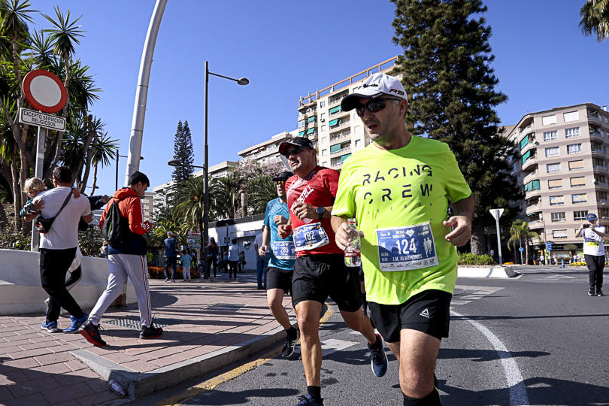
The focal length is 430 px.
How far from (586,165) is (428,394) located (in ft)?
253

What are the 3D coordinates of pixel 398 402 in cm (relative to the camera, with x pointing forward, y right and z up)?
(309, 67, -143)

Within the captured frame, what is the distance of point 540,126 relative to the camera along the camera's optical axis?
7180cm

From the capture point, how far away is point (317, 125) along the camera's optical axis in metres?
80.7

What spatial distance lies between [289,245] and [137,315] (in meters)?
3.61

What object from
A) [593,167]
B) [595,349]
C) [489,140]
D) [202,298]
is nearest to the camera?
[595,349]

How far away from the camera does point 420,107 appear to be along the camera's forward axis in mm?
30017

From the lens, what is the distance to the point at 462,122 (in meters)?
29.0

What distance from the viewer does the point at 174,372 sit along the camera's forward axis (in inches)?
139

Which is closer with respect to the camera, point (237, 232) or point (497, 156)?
point (497, 156)

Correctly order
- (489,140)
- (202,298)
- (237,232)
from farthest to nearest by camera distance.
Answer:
(237,232)
(489,140)
(202,298)

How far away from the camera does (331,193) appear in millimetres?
3200

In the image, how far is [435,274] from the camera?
1998 millimetres

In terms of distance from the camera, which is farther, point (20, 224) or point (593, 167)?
point (593, 167)

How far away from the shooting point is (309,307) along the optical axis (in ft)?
9.67

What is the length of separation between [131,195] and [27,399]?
2365mm

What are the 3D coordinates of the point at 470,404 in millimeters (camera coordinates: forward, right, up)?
(3037, 1137, -1399)

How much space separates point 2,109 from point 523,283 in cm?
1663

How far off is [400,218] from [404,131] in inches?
20.0

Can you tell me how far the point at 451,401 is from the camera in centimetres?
313

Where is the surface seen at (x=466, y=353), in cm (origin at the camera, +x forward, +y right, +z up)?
(455, 166, -156)

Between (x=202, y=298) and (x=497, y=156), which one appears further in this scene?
(x=497, y=156)

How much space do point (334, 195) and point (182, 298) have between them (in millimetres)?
7010
